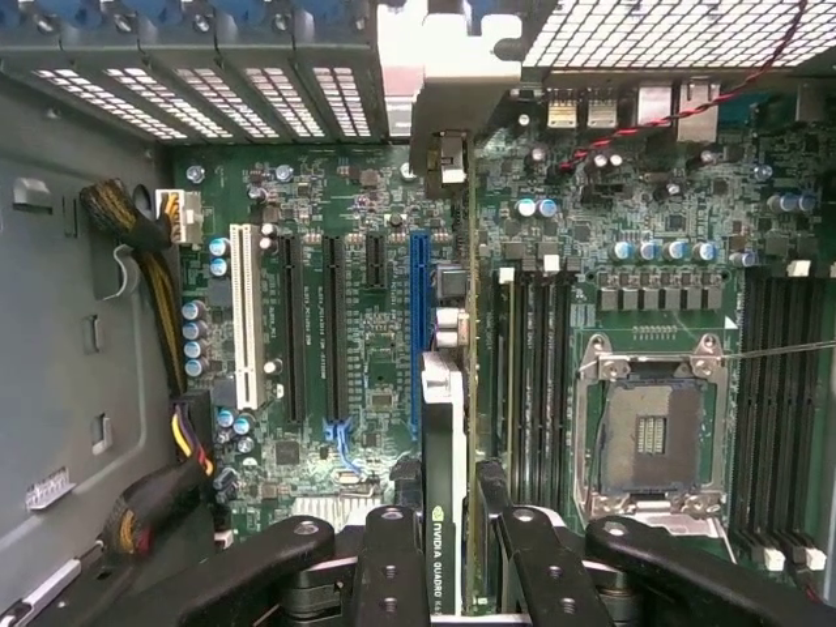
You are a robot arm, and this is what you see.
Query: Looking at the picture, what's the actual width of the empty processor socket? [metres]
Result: Probably around 0.049 meters.
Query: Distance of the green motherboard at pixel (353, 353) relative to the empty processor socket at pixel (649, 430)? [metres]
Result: 0.154 meters or so.
